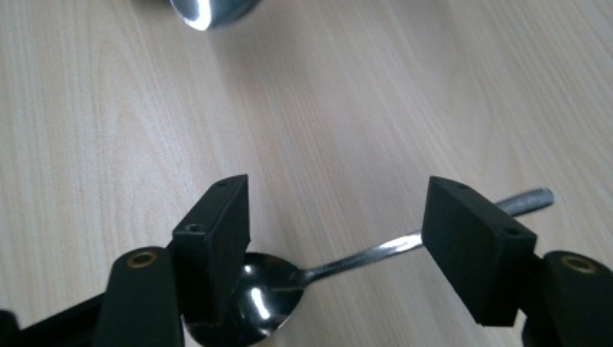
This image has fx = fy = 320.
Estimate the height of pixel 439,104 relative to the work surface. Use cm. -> 0.0
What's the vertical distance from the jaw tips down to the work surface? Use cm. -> 4.1
